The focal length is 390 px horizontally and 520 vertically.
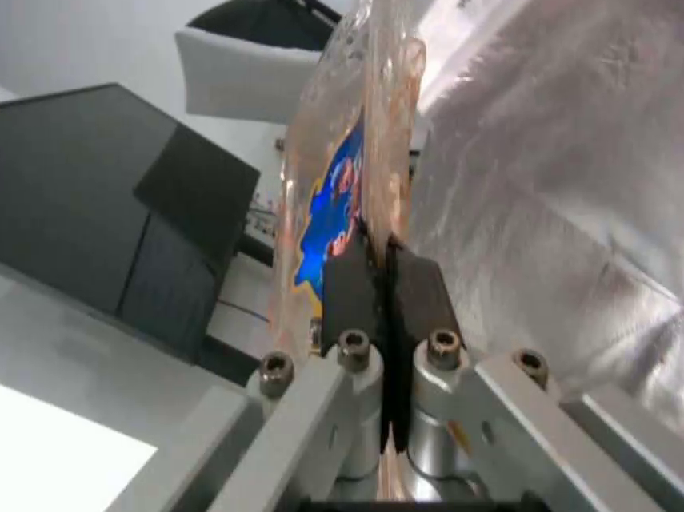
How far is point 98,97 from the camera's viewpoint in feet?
3.55

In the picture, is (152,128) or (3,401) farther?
(152,128)

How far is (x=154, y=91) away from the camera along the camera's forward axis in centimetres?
249.2

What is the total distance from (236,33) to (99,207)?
0.83 meters

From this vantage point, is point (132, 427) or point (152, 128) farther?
point (152, 128)

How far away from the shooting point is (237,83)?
1.48 metres

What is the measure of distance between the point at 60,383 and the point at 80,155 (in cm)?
36.4

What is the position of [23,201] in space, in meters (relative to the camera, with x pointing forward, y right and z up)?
(0.639, -0.528, 0.068)

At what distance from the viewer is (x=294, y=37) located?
4.907ft

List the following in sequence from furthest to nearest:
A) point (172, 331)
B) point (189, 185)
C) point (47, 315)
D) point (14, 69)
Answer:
point (14, 69) → point (189, 185) → point (47, 315) → point (172, 331)

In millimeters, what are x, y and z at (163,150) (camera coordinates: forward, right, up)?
(1103, -508, 225)

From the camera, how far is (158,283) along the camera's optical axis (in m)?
0.70

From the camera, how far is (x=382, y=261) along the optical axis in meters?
0.13

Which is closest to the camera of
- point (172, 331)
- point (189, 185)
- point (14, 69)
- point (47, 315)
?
point (172, 331)

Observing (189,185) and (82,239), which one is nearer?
(82,239)

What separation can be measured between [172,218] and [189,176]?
236 mm

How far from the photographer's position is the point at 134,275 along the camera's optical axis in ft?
2.23

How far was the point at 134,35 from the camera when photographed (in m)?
2.38

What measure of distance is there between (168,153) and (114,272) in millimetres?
525

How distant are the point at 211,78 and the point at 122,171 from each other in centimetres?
64.7

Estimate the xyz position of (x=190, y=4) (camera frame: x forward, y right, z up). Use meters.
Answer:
(2.353, -0.922, 1.154)

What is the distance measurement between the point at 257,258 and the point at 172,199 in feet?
1.45

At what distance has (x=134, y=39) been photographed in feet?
7.81
